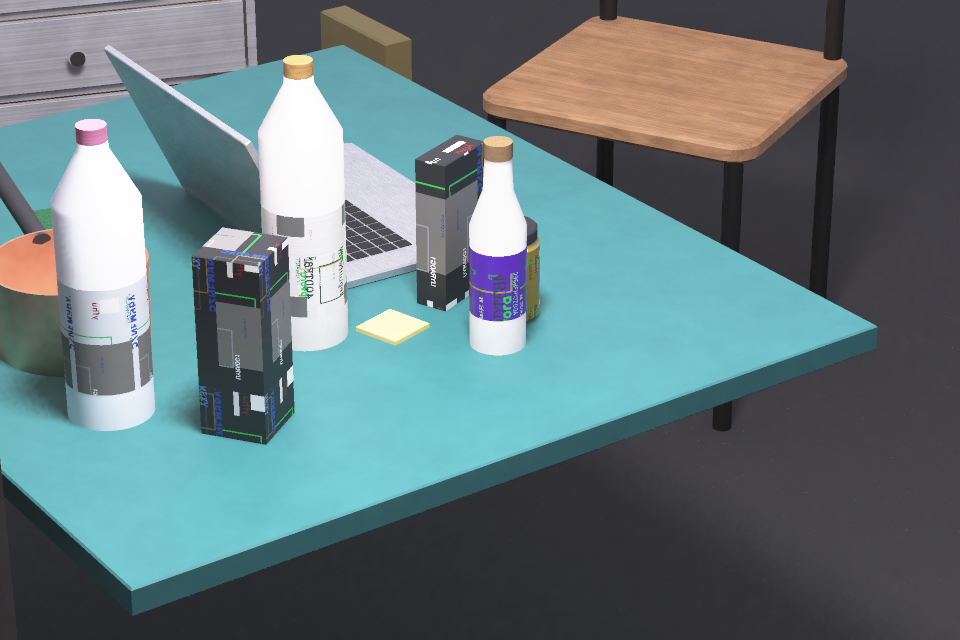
how far is point x=374, y=329 from the bottle near x=307, y=204 in real life
Answer: 0.18 m
Please compute the straight-line distance between point x=47, y=219 and the box near x=243, y=335.
Answer: 0.54 m
Out of the box near x=243, y=335 and point x=47, y=219, which one is the farther away?
Answer: Point x=47, y=219
How far off is the bottle near x=307, y=204 from whoever took this picture?
Answer: 2.66 m
What is the depth value of point x=404, y=243?
Answer: 2.95 m
